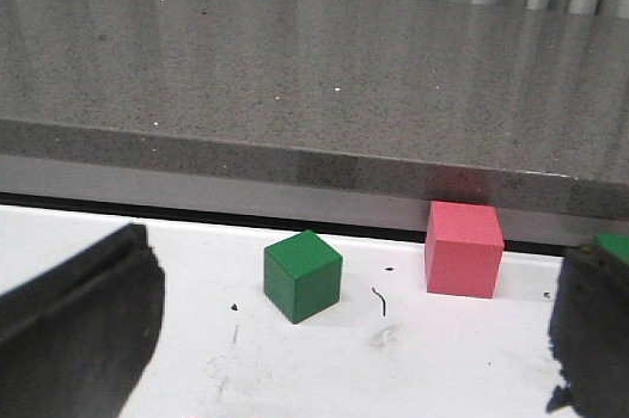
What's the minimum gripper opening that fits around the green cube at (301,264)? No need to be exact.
0.07 m
